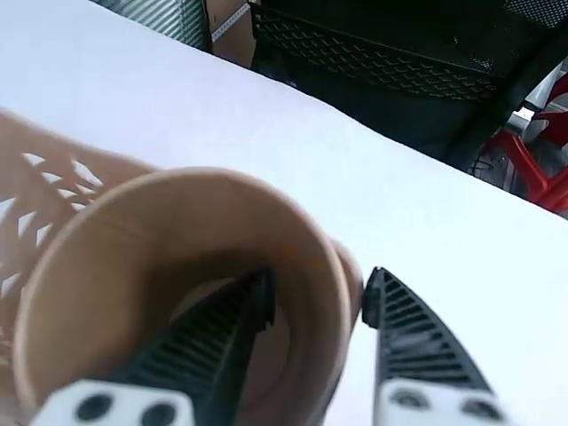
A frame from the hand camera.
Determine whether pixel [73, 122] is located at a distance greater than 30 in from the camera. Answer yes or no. No
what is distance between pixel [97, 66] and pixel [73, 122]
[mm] Approx. 62 mm
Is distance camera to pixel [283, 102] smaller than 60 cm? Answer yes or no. Yes
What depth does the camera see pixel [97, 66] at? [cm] Approx. 34.0 cm
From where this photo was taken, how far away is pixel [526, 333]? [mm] Approx. 287 mm
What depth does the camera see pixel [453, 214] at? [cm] Approx. 32.5 cm
